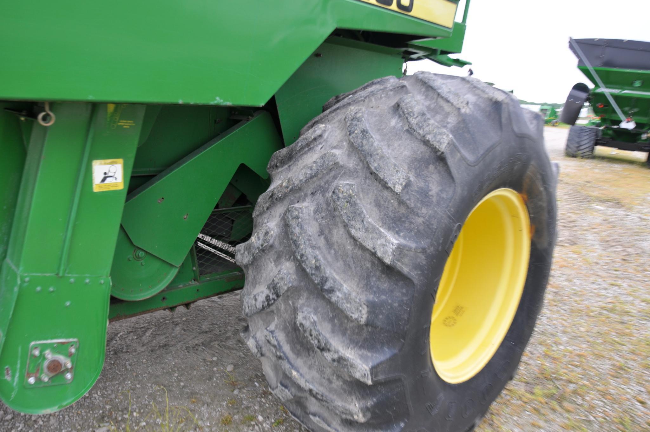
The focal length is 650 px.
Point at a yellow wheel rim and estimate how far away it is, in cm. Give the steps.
Position in the image: (480, 286)
Endpoints: (448, 382), (511, 190)
Apparent span = √((511 - 448)² + (382 - 190)²) = 202 px
Physical span ≈ 85.0 cm
Depth = focal length · physical span / apparent span = 650 · 85.0 / 202 = 273.5 cm
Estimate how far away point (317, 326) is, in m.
1.987
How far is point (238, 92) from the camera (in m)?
1.888
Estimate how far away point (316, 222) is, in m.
2.022
